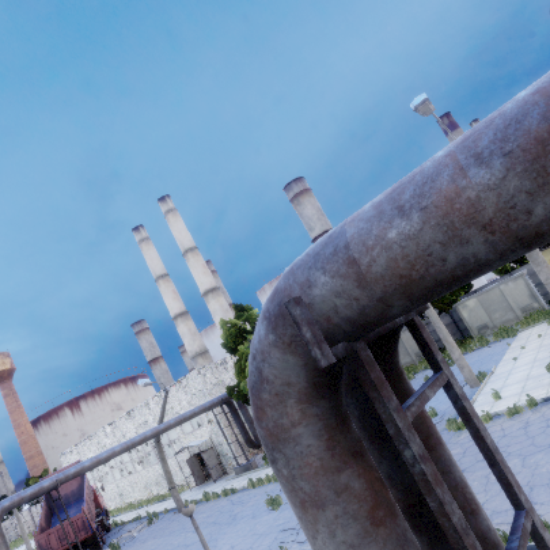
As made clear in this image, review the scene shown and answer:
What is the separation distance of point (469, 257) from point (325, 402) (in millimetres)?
1097

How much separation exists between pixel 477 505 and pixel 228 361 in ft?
105

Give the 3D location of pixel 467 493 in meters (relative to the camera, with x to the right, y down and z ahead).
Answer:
(1.38, 1.61, 3.23)

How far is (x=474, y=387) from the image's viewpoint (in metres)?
22.4

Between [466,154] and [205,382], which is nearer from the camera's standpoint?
[466,154]

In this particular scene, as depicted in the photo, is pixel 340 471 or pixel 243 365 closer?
pixel 340 471

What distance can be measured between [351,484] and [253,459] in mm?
29565

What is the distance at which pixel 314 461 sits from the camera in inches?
95.2

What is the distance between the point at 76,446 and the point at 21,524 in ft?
32.7

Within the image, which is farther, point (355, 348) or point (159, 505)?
point (159, 505)

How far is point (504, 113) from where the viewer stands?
1894 mm

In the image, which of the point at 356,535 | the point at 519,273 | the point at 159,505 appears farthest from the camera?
the point at 519,273

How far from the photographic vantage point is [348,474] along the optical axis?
2423 mm

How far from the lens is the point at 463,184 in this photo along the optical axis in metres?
1.89

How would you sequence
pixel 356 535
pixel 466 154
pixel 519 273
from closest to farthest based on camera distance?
pixel 466 154 < pixel 356 535 < pixel 519 273

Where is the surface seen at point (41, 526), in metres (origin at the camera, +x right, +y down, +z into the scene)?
(-14.66, 15.80, 24.08)

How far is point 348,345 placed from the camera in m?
2.40

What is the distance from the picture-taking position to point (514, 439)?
13.7 m

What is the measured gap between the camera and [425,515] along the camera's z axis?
313 cm

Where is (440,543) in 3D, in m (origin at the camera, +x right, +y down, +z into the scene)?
(1.16, 1.93, 3.09)

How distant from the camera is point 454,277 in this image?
2061mm

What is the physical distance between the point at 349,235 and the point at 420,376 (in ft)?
112

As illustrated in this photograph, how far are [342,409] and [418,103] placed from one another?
13613 mm
